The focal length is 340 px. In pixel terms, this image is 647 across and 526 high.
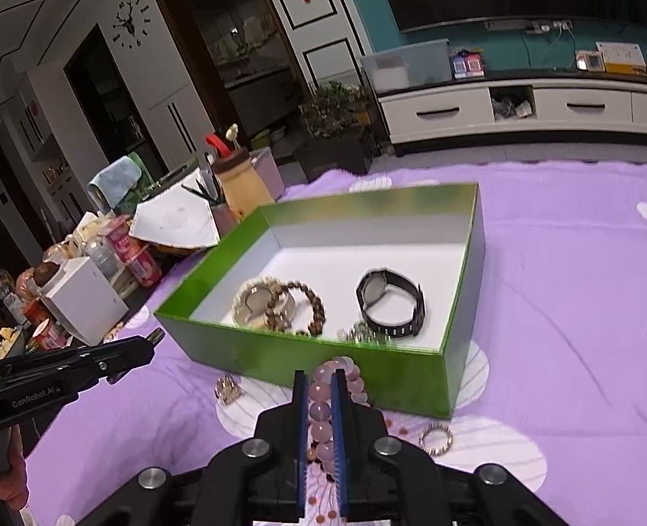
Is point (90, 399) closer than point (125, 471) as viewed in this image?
No

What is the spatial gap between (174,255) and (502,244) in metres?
0.544

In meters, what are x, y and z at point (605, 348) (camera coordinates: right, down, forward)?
(0.213, 0.058, 0.186)

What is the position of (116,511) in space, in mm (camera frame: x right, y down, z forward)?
(-43, 50, 47)

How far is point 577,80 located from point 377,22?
1.178 meters

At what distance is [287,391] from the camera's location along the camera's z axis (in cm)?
26.9

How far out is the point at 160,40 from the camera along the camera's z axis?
212.6cm

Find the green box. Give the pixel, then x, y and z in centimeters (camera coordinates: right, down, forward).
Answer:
(409, 375), at (5.0, 6.4, 18.4)

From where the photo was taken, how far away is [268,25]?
130.92 inches

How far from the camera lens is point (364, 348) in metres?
0.184

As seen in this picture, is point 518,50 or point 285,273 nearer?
point 285,273

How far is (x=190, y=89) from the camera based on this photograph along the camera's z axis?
2.390 meters

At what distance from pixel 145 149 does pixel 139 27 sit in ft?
5.984

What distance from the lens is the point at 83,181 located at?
9.736 feet

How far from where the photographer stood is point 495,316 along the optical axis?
0.838 ft

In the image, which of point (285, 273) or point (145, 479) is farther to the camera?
point (285, 273)

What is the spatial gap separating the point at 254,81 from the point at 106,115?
185.3cm

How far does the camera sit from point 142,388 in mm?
333
